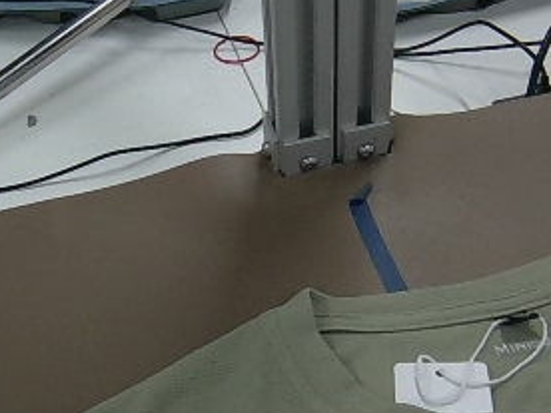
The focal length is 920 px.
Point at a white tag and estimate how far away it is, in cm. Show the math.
Position in the image: (416, 382)
Edge pixels: (396, 388), (490, 388)
Size in pixels = 490 - 396 = 94 px
Actual size: about 4.0 cm
Depth = focal length * actual size / size in pixels = 920 * 4.0 / 94 = 39.1 cm
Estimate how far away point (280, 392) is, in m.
0.410
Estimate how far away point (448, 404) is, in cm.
39.8
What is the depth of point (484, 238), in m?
0.467
